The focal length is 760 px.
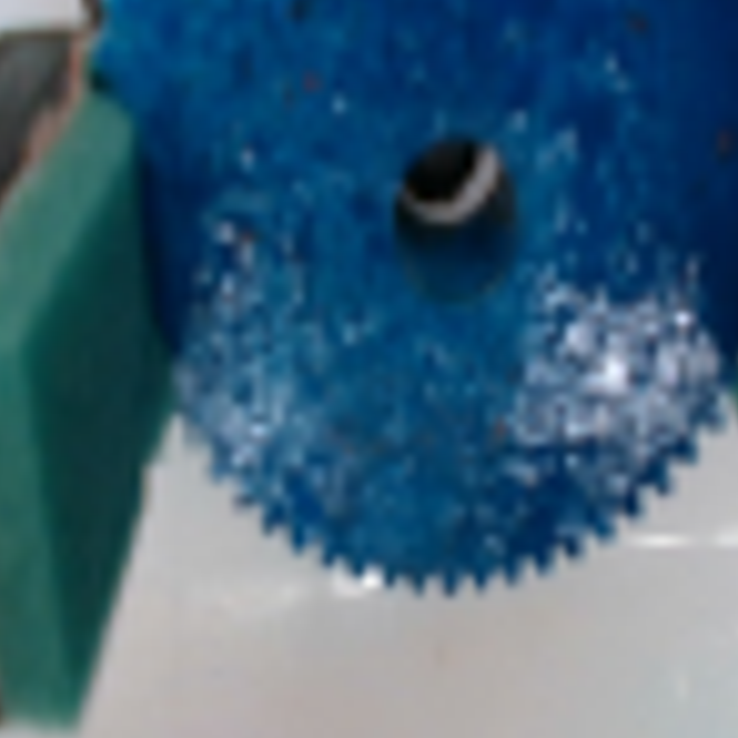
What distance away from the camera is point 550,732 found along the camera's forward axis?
1.291 feet

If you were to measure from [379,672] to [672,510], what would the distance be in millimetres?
175

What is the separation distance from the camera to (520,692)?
38.9cm

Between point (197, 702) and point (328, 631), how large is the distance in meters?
0.093

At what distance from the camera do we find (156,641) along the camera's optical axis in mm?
387

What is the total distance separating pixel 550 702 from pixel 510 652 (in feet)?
0.141

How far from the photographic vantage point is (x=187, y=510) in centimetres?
36.5

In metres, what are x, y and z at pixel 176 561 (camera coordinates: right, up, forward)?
(-0.098, -0.098, 0.372)

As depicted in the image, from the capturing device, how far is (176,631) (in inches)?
15.15

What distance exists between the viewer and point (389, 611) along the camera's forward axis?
1.234 feet

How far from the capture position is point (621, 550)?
369 mm

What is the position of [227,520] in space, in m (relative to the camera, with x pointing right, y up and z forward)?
(-0.070, -0.075, 0.365)

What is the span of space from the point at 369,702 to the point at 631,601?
0.152m

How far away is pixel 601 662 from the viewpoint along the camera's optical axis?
0.383 m

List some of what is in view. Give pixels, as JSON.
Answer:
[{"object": "blue gear", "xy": [419, 298]}]
